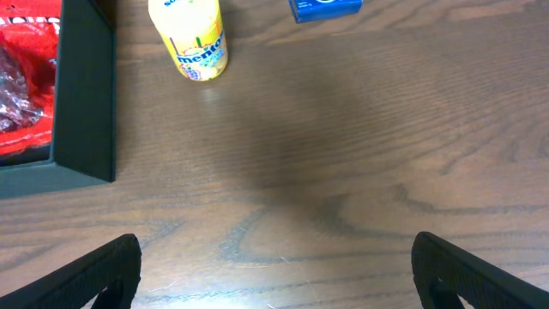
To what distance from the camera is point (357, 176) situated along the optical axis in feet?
0.90

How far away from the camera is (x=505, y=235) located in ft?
0.86

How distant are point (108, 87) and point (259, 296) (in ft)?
0.82

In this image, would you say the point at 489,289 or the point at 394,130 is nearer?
the point at 489,289

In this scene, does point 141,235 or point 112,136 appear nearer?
point 141,235

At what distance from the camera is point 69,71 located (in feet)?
0.71

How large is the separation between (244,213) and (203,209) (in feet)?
0.12

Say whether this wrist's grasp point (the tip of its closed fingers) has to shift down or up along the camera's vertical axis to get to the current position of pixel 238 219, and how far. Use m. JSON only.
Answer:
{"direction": "down", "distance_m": 0.027}

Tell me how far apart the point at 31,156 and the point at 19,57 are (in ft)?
0.30

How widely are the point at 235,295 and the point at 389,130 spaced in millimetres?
218

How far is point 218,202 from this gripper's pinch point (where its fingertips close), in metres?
0.18

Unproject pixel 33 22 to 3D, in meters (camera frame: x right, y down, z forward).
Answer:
(-0.203, -0.111, 0.235)

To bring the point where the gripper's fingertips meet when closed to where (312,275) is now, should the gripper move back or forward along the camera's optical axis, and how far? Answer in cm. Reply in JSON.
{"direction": "forward", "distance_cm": 15.3}

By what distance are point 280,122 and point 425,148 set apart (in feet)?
0.49

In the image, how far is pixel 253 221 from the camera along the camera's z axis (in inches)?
10.21

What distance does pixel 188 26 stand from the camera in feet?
0.72

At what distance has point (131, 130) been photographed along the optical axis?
281 millimetres

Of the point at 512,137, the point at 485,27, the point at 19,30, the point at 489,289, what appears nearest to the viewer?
the point at 489,289

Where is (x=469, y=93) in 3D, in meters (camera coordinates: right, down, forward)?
(0.217, -0.065, 0.303)

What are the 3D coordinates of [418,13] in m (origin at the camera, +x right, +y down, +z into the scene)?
(0.176, -0.168, 0.331)

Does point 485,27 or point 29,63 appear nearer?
point 29,63

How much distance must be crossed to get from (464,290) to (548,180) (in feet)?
1.02

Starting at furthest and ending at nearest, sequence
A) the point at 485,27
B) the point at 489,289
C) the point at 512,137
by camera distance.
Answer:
the point at 485,27, the point at 512,137, the point at 489,289

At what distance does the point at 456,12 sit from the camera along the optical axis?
33.3 cm

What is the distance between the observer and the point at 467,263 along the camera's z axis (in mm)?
69

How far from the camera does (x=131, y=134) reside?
0.920ft

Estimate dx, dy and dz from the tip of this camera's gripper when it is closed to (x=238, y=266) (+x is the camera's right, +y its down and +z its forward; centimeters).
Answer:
(-3.0, 6.6, 15.3)
